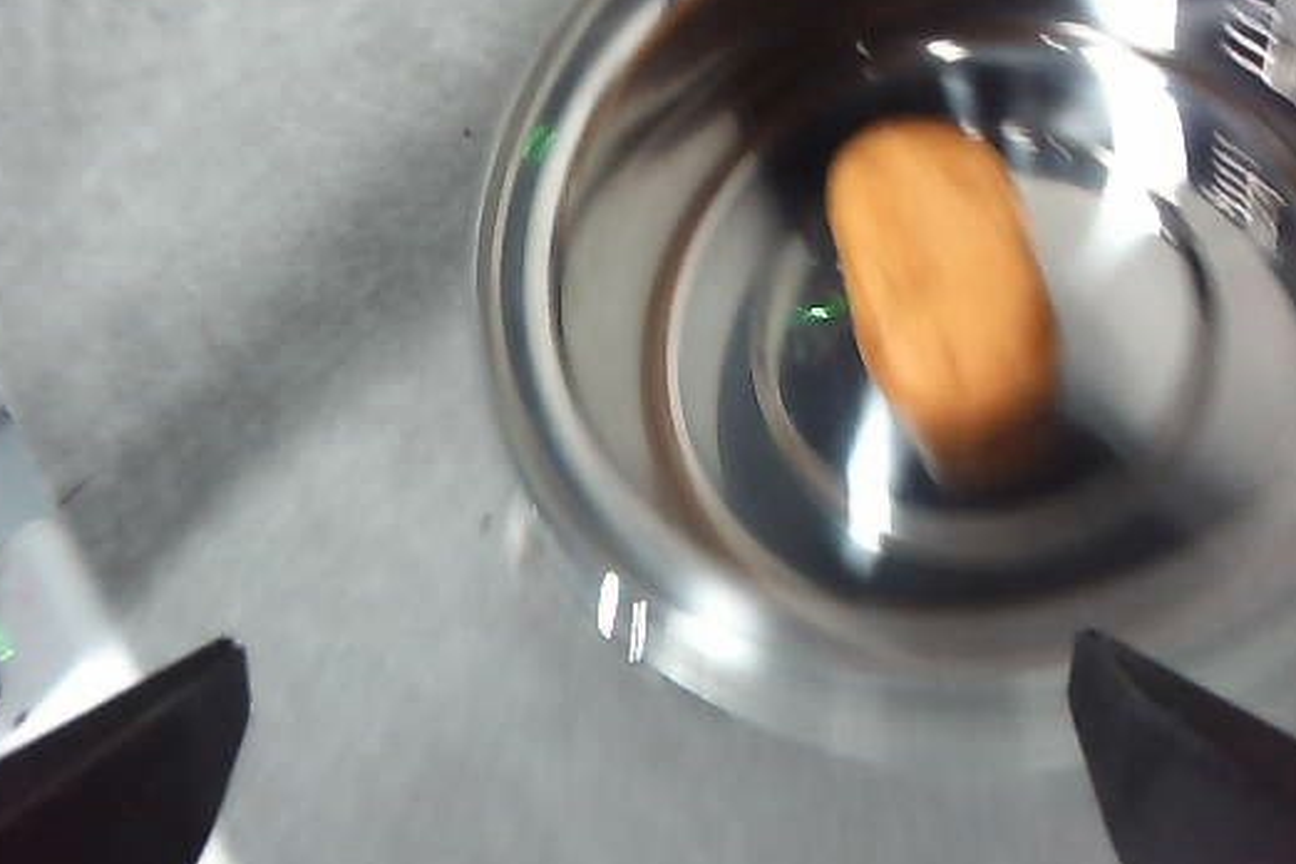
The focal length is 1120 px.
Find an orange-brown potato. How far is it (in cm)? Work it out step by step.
Pixel: (942, 294)
Edges: (852, 326), (1041, 272)
Size in the image = sqrt((1041 - 852)^2 + (326 - 272)^2) = 197 px
Actual size ≈ 5.0 cm
Distance from the camera = focal length * actual size / size in the image = 1120 * 5.0 / 197 = 28.4 cm
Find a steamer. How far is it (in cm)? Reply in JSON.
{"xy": [592, 284], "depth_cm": 30.7}
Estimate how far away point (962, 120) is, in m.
0.343
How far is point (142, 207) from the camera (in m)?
0.559
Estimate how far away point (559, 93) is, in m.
0.305
